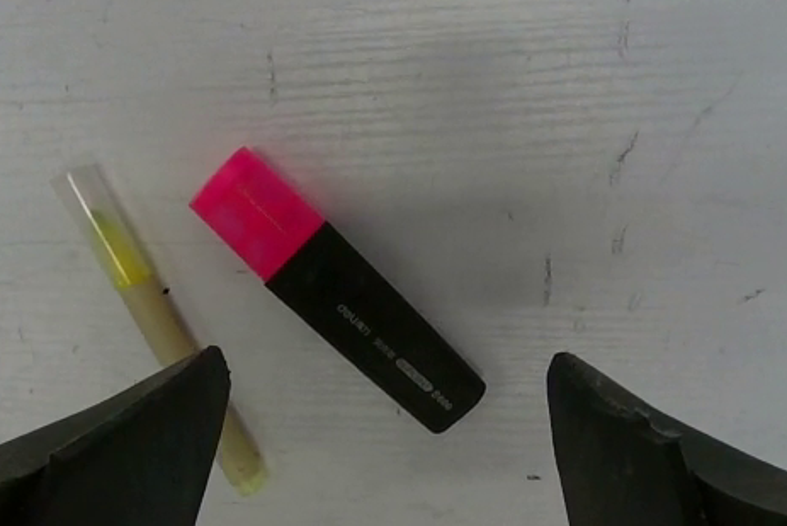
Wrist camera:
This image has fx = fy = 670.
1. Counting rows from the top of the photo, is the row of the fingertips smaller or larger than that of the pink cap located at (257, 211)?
The row number is larger for the fingertips.
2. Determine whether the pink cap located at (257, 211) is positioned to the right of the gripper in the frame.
no
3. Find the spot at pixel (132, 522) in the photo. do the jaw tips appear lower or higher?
In the photo, the jaw tips appear higher than the spot at pixel (132, 522).
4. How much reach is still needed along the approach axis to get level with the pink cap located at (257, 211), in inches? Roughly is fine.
Still 2 inches.
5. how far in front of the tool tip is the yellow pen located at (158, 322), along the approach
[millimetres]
The yellow pen located at (158, 322) is 47 millimetres ahead.
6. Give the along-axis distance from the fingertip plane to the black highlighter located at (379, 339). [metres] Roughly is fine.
That'd be 0.04 metres.
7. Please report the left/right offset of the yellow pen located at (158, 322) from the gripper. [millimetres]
Just about 76 millimetres to the left.
